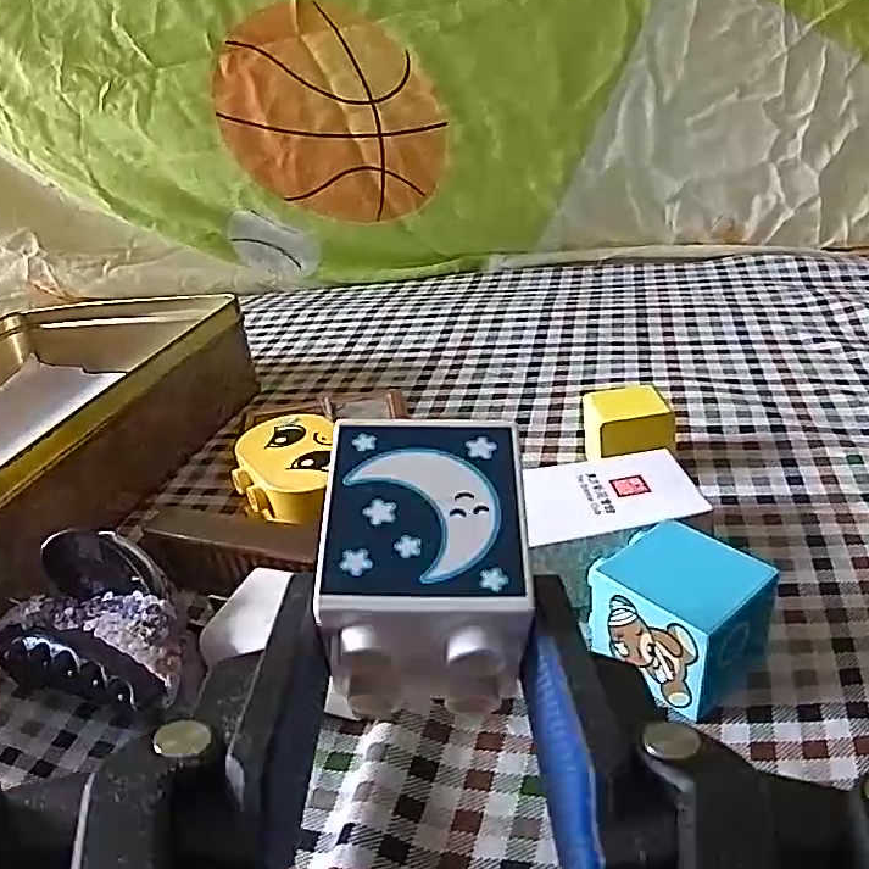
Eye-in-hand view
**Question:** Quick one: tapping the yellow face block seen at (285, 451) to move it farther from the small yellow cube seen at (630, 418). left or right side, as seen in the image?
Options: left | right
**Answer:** right

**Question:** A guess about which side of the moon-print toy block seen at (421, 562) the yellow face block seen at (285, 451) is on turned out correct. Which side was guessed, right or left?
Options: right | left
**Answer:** left

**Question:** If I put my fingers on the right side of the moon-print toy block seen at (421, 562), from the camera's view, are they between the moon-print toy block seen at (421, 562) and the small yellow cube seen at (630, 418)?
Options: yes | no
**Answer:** yes

